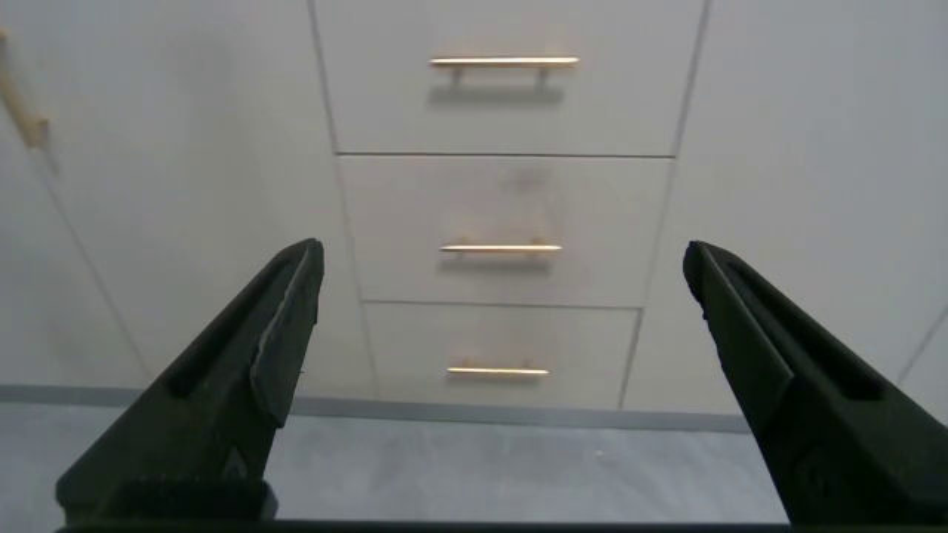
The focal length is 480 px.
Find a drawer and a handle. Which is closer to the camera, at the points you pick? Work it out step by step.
Drawer: at (597, 108), depth ≈ 52.5 cm
Handle: at (31, 125), depth ≈ 58.1 cm
Comparison: 52.5 < 58.1
Closer: drawer
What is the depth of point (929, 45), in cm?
46.9
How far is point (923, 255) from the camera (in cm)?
59.6
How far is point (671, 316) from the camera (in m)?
0.673
